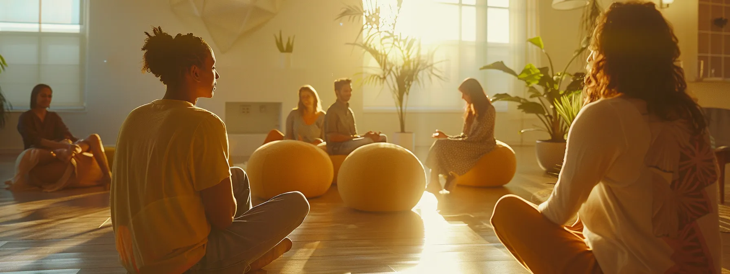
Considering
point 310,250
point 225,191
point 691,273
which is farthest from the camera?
point 310,250

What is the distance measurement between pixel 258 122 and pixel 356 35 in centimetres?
205

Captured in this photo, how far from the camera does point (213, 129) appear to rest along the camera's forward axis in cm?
173

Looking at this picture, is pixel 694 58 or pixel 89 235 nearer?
pixel 89 235

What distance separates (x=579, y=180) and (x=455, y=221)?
85.8 inches

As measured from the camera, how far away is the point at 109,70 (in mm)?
8031

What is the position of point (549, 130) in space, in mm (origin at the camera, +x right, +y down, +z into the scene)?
(2154, -74, 6461)

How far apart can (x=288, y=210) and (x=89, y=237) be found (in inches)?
60.9

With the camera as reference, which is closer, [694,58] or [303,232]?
[303,232]

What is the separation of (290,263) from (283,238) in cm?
42

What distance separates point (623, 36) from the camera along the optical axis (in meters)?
1.40

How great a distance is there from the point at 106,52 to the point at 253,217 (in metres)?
7.06

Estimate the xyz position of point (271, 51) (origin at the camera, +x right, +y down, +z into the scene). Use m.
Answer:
(-1.45, -1.31, 8.53)

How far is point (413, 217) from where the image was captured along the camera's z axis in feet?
11.8

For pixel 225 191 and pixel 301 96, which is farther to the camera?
pixel 301 96

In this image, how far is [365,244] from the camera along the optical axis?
9.44ft

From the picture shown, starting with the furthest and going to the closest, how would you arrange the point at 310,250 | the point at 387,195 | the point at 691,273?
the point at 387,195, the point at 310,250, the point at 691,273

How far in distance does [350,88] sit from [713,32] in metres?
6.62

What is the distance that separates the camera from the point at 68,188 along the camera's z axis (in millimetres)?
4867

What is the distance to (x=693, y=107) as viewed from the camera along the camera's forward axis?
1.40 m

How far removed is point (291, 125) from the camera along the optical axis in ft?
19.3

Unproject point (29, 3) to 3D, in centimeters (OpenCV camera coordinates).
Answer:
(-499, -199, 823)

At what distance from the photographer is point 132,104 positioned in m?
8.11
